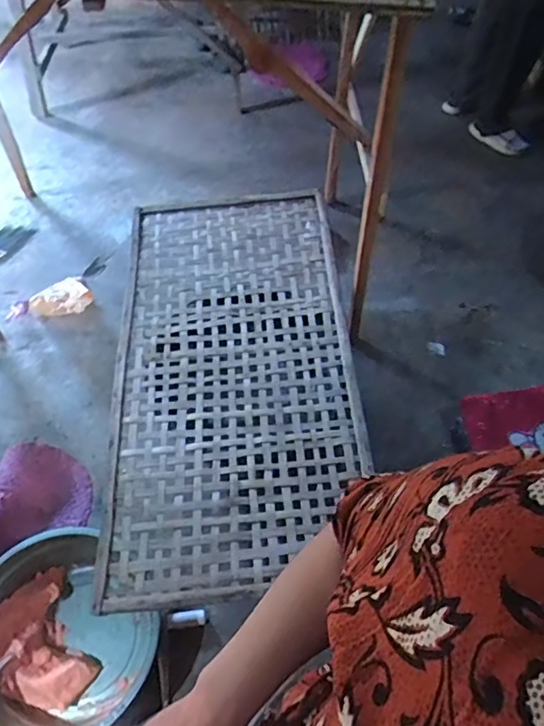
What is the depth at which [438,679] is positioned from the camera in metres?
0.22

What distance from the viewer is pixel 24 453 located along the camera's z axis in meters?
1.38

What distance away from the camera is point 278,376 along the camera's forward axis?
4.409ft

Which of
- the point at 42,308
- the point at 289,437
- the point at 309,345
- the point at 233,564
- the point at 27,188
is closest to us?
the point at 233,564

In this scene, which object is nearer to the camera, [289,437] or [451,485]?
[451,485]

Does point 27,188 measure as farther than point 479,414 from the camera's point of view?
Yes

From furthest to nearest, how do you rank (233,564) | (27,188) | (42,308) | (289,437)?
(27,188), (42,308), (289,437), (233,564)

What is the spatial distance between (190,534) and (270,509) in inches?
7.13

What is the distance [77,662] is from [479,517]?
1.20 meters

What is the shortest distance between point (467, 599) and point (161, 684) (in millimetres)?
1167

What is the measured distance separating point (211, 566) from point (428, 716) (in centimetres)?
93.1

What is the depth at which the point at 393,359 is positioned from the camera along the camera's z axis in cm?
166.1

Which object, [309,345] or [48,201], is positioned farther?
[48,201]

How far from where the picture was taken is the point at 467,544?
22.5 cm

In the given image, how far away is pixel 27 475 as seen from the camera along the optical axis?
137.7 cm

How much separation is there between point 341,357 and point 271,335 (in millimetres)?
203

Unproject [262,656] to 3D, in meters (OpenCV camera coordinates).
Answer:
(-0.007, 0.225, 0.397)

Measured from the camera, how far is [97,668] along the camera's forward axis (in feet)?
3.86

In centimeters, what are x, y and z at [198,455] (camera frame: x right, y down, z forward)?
(-17.2, 21.9, 122.6)

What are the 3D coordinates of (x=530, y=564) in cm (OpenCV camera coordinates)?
(10.1, 7.8, 20.1)

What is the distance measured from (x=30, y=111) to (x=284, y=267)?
4.831 ft

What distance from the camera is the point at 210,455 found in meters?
1.23

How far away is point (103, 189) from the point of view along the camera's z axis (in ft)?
6.92
